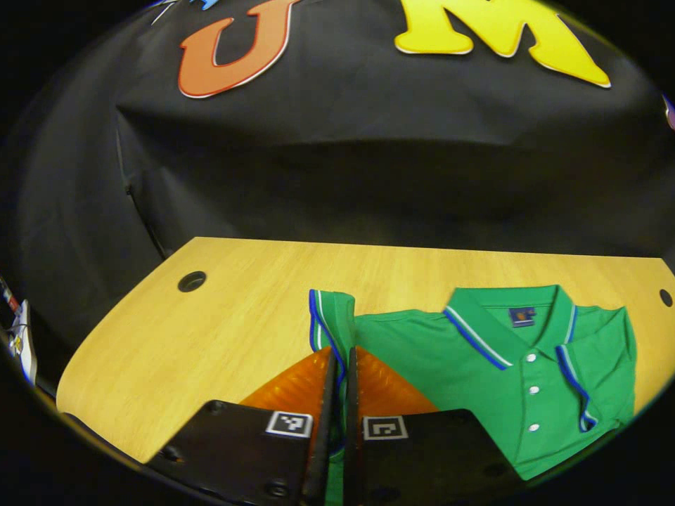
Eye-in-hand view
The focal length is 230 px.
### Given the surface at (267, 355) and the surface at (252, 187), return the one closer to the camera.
The surface at (267, 355)

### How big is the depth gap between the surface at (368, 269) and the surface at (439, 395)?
0.152m

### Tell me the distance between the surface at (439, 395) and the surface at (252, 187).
0.409m

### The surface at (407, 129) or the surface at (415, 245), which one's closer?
The surface at (407, 129)

